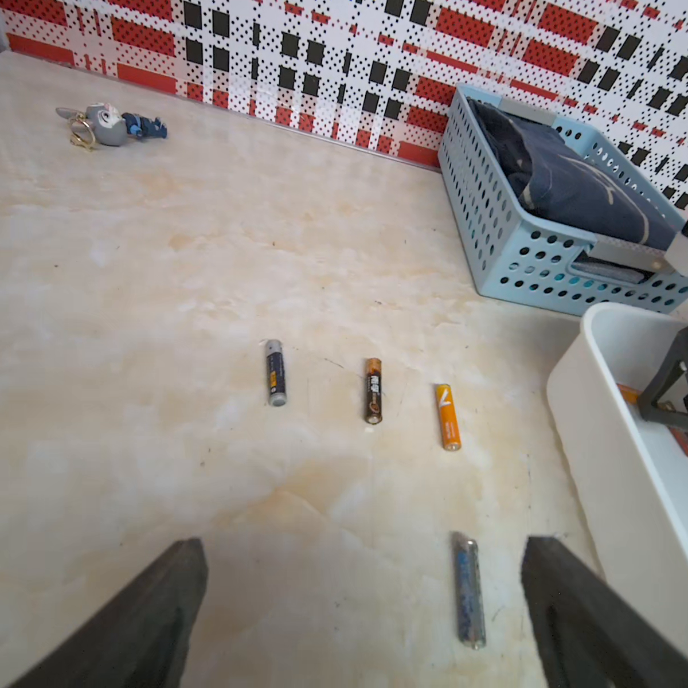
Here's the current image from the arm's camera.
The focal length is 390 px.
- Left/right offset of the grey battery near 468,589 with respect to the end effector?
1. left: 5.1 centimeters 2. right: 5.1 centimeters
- 2.
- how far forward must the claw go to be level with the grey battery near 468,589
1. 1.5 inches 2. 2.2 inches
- 2.
